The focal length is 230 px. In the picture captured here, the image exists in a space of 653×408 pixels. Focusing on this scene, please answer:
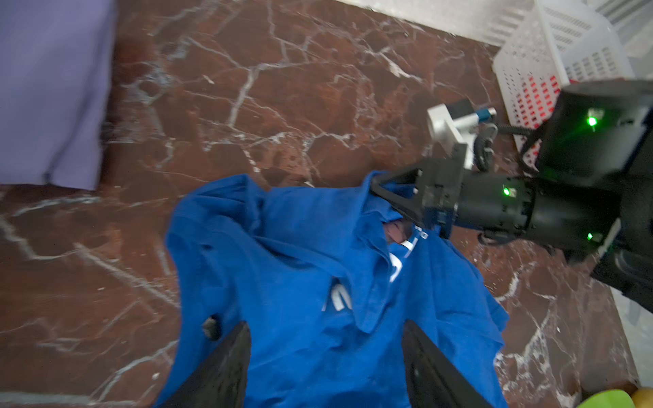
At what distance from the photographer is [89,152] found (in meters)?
0.196

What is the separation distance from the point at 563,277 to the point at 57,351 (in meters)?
0.683

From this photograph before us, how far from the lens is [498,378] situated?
318mm

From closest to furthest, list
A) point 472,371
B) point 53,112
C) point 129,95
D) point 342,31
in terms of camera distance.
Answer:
point 53,112 < point 129,95 < point 472,371 < point 342,31

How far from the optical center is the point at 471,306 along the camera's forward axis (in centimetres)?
26.4

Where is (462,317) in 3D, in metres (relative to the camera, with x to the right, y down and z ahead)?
(0.156, 0.121, 0.259)

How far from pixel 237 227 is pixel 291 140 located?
12.9 cm

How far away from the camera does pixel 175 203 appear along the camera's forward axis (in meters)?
0.228

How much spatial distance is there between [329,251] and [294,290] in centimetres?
4.3

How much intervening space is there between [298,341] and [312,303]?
0.036 meters

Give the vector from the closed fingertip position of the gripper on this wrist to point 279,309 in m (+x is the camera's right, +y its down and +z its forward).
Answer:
(-0.037, 0.032, 0.096)

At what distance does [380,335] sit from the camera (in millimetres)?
255

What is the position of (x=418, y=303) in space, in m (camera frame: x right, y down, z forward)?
(0.110, 0.111, 0.269)

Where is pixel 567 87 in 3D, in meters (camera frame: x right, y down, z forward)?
(0.182, -0.081, 0.171)

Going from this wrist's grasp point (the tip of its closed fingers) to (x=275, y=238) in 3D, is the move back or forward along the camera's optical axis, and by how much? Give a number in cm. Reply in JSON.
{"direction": "forward", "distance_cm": 12.1}

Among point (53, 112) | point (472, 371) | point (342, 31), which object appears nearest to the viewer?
point (53, 112)

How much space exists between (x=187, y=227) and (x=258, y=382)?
149 millimetres

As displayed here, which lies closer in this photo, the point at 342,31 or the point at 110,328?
the point at 110,328

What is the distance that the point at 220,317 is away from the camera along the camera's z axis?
0.659 feet

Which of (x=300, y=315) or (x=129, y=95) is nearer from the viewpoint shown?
(x=300, y=315)

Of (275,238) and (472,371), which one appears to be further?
(472,371)

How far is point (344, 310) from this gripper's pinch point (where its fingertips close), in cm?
15.9

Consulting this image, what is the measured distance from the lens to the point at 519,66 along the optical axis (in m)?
0.410

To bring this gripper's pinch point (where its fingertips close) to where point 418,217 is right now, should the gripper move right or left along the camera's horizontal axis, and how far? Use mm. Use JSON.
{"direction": "right", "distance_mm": 100}

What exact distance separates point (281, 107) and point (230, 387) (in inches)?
10.75

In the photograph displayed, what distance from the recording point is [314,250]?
208mm

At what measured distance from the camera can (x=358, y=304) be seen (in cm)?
24.0
